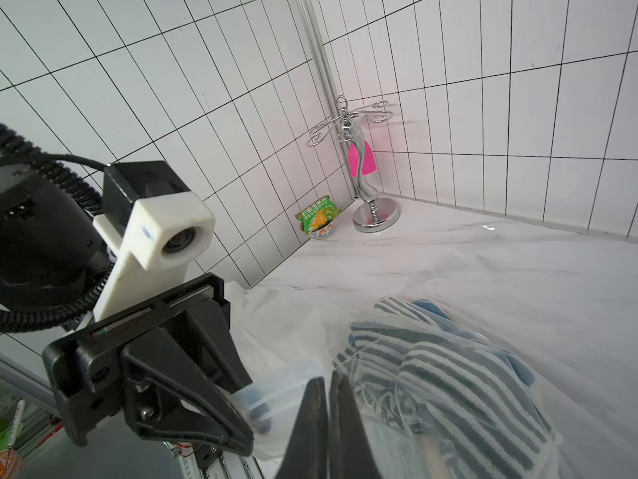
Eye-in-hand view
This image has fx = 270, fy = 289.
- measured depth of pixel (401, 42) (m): 0.64
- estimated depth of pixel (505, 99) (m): 0.54
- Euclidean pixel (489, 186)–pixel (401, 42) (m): 0.39
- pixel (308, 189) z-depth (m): 0.93
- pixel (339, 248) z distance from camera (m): 0.81
